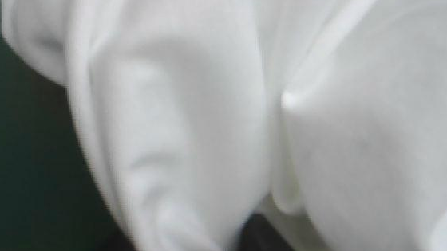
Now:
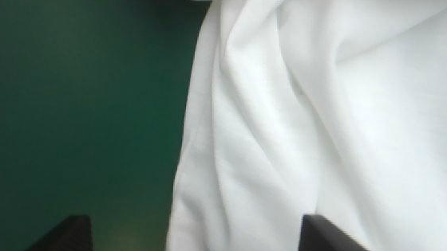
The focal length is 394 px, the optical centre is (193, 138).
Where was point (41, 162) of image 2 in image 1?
out of view
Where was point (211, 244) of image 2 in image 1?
out of view
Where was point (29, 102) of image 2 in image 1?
out of view
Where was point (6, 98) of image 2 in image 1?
out of view
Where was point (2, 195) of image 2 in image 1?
out of view
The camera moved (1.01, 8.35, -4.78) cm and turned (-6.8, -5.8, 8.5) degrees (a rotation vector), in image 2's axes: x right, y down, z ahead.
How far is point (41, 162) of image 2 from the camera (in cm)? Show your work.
Same point in image 1: out of view, so can't triangulate
Depth by eye ≈ 21.5 cm
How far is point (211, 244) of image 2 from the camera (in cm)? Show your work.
Same point in image 1: out of view, so can't triangulate
Depth by eye ≈ 17.5 cm
